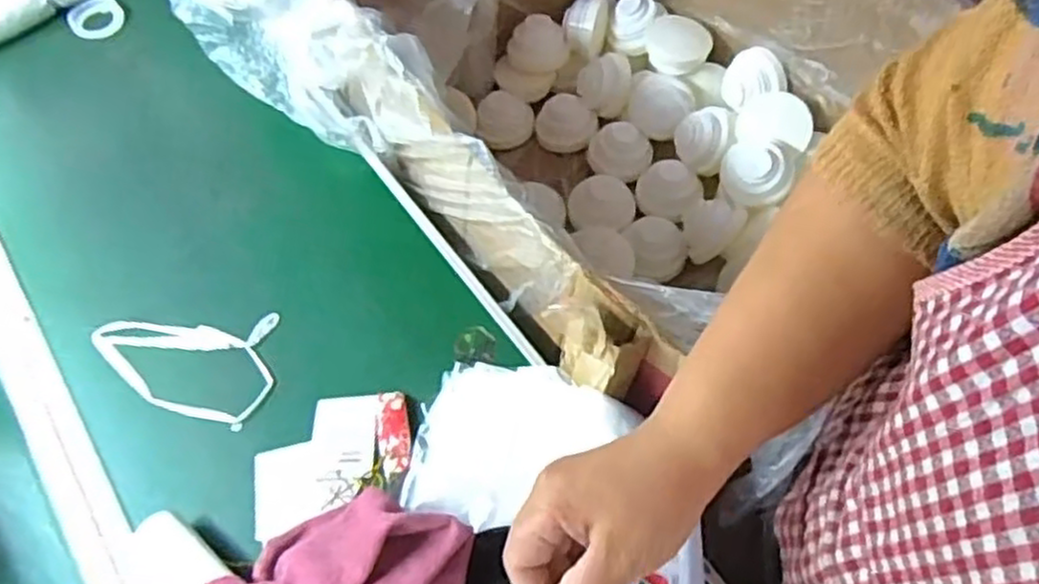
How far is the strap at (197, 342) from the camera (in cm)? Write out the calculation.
Edges: (90, 335), (278, 326)
Actual size ≈ 15.9 cm
Size in pixels = √((278 − 90)² + (335 − 326)²) = 188 px
Focal length ≈ 740 px
Depth = focal length × actual size / size in pixels = 740 × 15.9 / 188 = 62.6 cm
